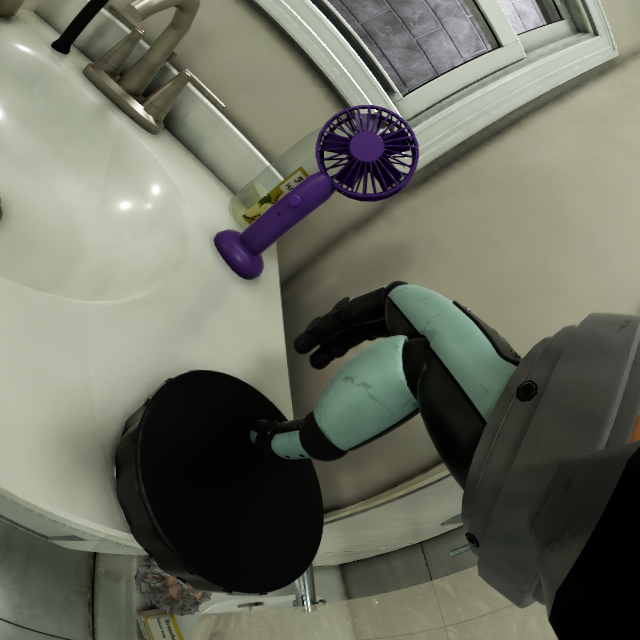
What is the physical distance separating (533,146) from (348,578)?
1248 mm

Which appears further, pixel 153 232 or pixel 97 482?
pixel 153 232

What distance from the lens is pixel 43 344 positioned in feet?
0.27

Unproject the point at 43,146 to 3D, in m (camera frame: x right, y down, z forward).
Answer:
(-0.315, -0.198, 0.186)

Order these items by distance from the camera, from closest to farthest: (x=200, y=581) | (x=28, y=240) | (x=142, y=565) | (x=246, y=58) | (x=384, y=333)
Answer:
(x=200, y=581) < (x=384, y=333) < (x=28, y=240) < (x=246, y=58) < (x=142, y=565)

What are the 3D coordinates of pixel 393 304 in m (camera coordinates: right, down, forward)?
(0.026, -0.006, 0.103)

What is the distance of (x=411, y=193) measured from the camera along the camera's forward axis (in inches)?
17.92

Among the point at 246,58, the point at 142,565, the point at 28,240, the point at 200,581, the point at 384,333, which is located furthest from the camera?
the point at 142,565

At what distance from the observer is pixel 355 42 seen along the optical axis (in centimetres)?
30.4

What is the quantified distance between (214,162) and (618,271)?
51.2 centimetres

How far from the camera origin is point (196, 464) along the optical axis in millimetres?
97

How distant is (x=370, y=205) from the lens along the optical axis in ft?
1.58

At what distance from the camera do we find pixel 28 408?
6.5 cm

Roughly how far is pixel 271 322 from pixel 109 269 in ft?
0.54

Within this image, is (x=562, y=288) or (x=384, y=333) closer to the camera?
(x=384, y=333)

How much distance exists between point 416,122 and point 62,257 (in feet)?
1.73

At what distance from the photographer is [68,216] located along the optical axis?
0.22 meters

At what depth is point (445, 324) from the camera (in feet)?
0.25

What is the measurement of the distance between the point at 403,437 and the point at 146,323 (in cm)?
21.7

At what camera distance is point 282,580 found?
8.6 centimetres

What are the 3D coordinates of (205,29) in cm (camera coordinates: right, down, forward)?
(-16.4, -41.5, 25.1)

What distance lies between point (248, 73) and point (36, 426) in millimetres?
465

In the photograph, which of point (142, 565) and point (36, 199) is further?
point (142, 565)
